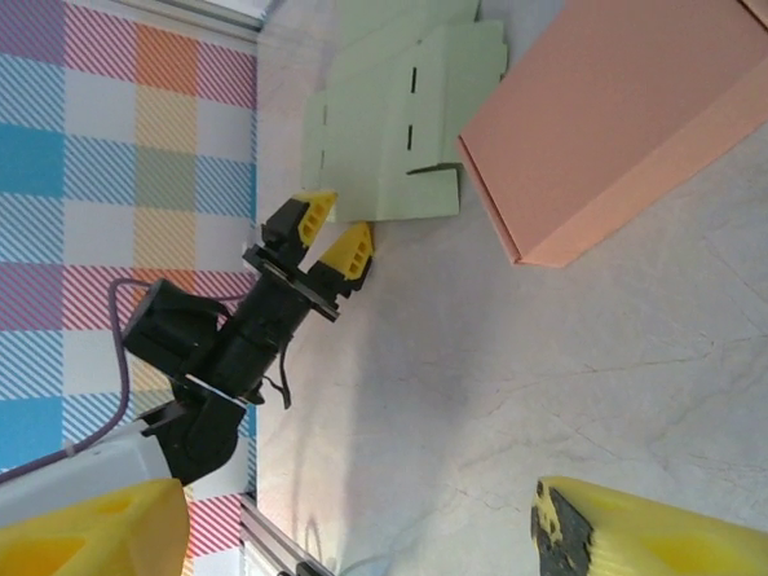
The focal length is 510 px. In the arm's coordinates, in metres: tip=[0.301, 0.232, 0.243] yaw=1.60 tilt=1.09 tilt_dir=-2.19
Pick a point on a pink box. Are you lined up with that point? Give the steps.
Pink box: at (629, 117)
Where the gripper would land if lowered straight down: right of the image
Error right in the image ≈ -0.041 m
Error up in the image ≈ 0.141 m
Image right, in the arm's axes = (cos(yaw), sin(yaw)) = (cos(1.60), sin(1.60)) = (-0.029, 1.000)
Image up, in the arm's axes = (-sin(yaw), cos(yaw)) = (-1.000, -0.029)
Move = error right · image right + error up · image up = -0.041 · (-0.029, 1.000) + 0.141 · (-1.000, -0.029) = (-0.140, -0.045) m
Goal = tip + move = (0.301, 0.232) + (-0.140, -0.045) = (0.161, 0.187) m
Length of the move = √((-0.140)² + (-0.045)²) = 0.147 m
Lined up (within 0.02 m)? 0.147 ≥ 0.02, so no
